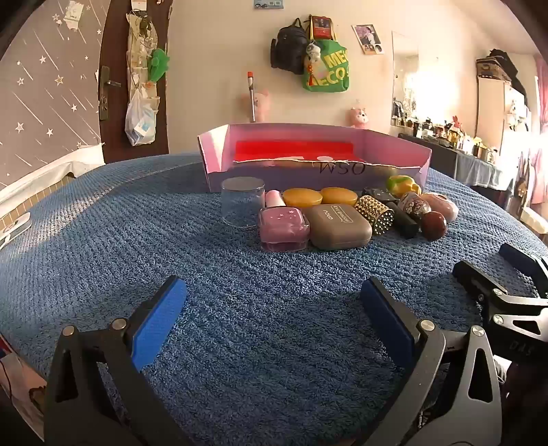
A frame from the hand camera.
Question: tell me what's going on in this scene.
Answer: a group of small objects, some rounded and shiny, sits on a textured blue cover in front of an open pinkish box with red inside. black and blue gripper fingers reach in from the bottom and right edges. behind them is a room with bags hanging on the wall, a door on the left and a cluttered table on the right.

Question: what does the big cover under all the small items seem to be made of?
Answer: woven or knitted fabric

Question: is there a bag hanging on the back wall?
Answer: yes, there is

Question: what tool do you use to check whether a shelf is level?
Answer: a spirit level

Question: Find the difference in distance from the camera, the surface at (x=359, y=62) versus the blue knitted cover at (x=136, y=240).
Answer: approx. 100.9cm

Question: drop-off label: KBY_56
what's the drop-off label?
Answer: the drop-off label is KBY_56.

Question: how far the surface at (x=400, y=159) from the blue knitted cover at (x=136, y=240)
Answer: approx. 39.8cm

